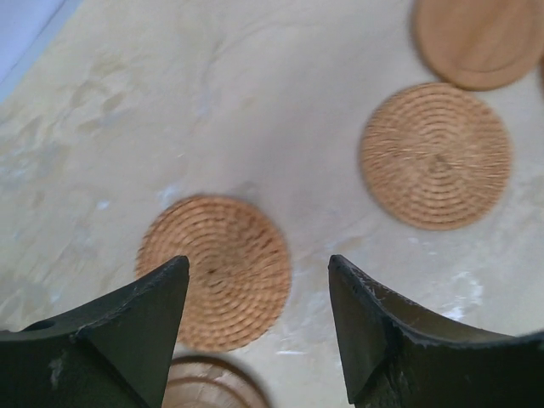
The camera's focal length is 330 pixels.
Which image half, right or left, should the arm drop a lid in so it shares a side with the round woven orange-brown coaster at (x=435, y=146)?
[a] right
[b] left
[a]
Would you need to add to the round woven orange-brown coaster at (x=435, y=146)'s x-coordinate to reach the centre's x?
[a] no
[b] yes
[a]
